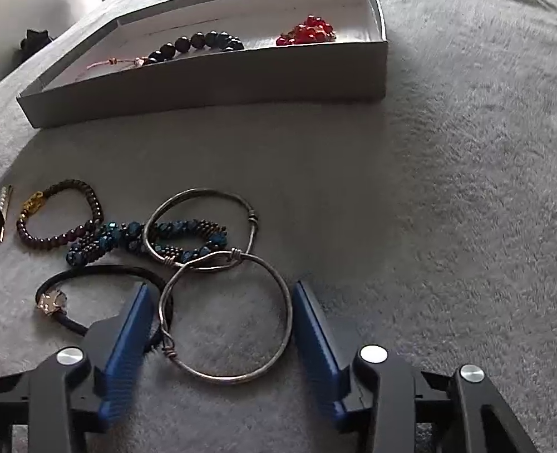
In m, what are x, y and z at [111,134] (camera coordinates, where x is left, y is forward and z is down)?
(0.113, 0.208, -0.063)

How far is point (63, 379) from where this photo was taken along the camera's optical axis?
60 mm

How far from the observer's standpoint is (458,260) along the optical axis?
0.375ft

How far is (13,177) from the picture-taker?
8.06 inches

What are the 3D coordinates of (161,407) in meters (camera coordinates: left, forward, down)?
(0.033, 0.090, 0.056)

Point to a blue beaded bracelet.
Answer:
[112, 241]

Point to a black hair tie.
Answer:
(89,277)

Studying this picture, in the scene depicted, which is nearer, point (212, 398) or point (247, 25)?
point (212, 398)

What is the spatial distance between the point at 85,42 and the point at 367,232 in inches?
14.04

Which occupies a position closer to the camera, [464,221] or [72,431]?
[72,431]

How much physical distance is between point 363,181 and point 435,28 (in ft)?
0.604

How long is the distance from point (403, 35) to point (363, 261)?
0.202m

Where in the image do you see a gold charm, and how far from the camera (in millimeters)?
(33, 203), 173 millimeters

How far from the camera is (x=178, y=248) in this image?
0.130 metres

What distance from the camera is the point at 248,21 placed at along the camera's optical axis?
29.7 cm

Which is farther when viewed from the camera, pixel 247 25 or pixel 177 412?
pixel 247 25

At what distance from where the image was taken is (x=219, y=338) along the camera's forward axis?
11.0cm

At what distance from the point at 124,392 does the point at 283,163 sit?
121 mm

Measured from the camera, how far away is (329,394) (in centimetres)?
7.6

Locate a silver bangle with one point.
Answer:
(228, 380)

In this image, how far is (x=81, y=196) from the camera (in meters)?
0.173
